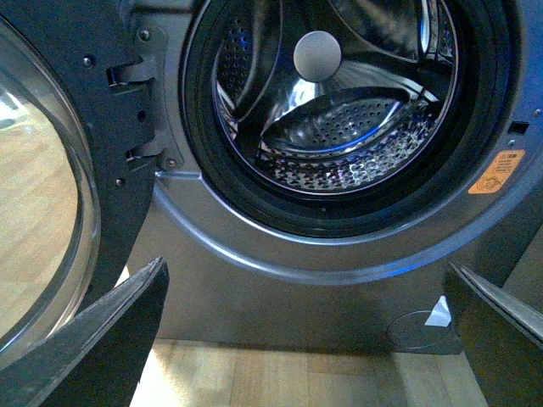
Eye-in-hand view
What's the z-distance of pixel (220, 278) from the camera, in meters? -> approximately 0.557 meters
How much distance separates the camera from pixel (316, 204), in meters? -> approximately 0.543 meters
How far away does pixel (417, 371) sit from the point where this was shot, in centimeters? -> approximately 65.9 centimeters
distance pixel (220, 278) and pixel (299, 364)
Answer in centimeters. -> approximately 26.0 centimeters
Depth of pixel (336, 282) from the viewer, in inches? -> approximately 21.4 inches
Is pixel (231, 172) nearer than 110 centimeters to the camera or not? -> yes
